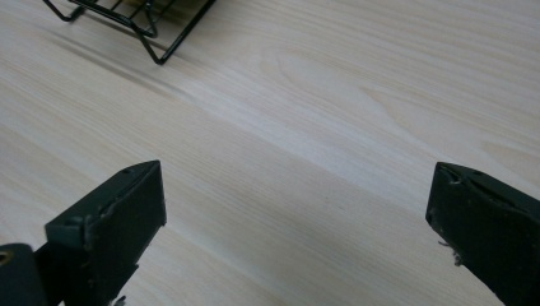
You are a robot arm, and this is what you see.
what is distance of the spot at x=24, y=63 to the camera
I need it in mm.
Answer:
The spot at x=24, y=63 sits about 235 millimeters away.
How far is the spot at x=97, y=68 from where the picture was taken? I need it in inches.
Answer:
8.9 inches.
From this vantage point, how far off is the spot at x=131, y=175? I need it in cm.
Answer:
Looks like 7.7 centimeters.
